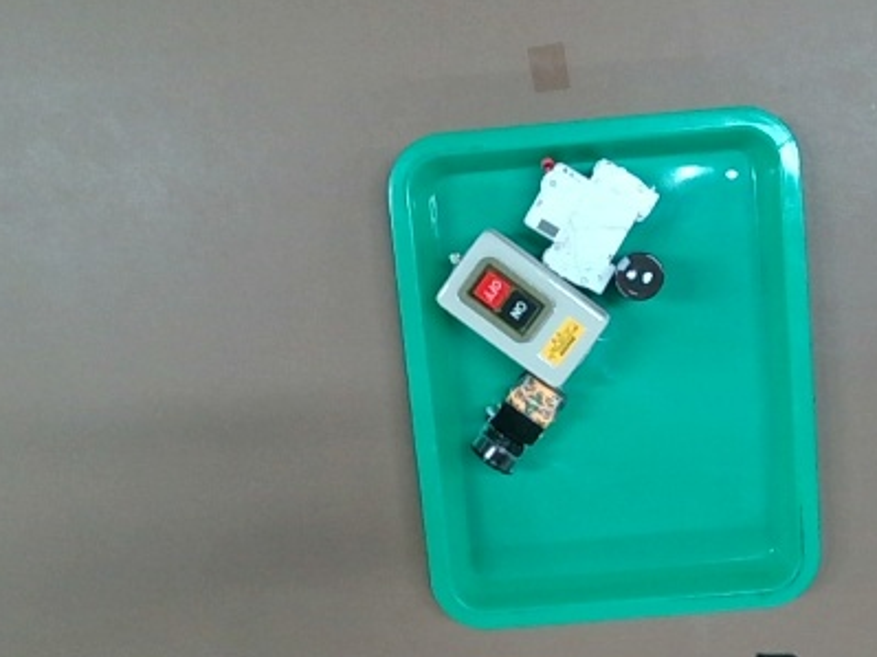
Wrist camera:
<question>How wide does the green tray measure in mm? Format: JSON</question>
<answer>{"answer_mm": 264}</answer>
<question>Give the depth of the grey switch box relative to the camera. Use mm. Format: JSON</question>
<answer>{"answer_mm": 529}</answer>
